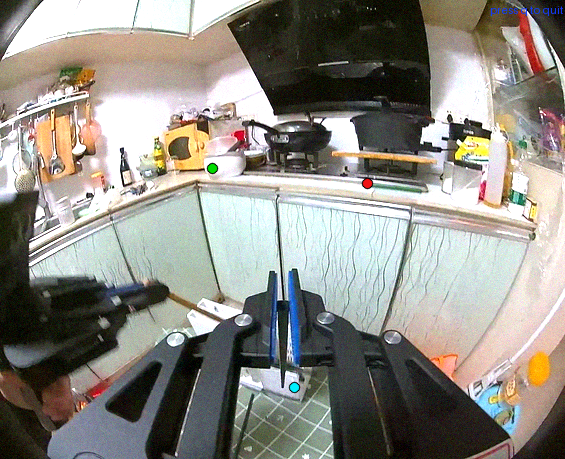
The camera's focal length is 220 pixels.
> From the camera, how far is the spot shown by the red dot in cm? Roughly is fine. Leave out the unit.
64
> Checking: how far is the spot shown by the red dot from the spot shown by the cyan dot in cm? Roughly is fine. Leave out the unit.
59
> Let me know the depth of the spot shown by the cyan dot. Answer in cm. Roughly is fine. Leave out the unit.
30
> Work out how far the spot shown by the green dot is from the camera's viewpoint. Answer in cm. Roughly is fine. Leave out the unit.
88
